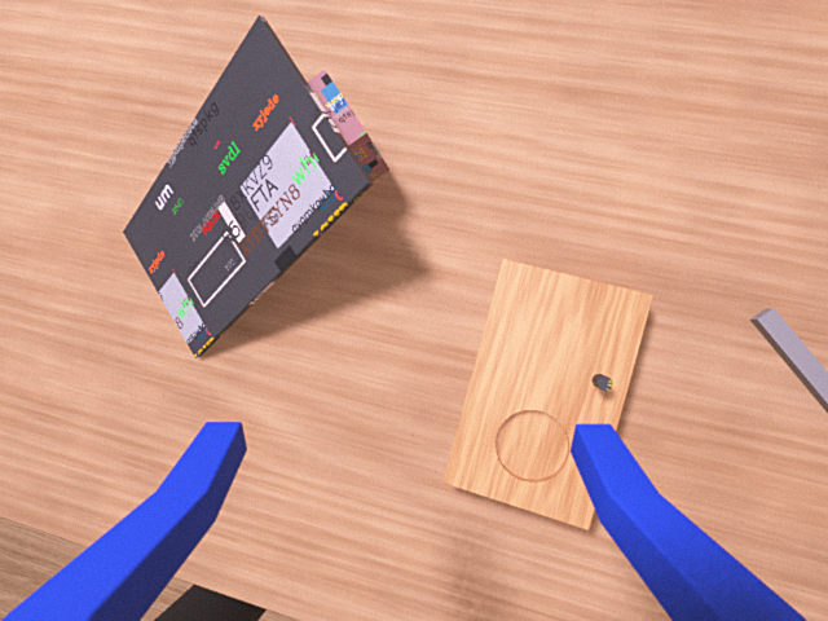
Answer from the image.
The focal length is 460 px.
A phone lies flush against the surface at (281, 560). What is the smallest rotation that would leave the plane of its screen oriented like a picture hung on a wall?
90°
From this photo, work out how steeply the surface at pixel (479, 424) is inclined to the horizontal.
0°
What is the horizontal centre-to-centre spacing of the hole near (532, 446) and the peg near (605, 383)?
5.3 centimetres
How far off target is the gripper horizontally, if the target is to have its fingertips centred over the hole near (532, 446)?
6.1 centimetres
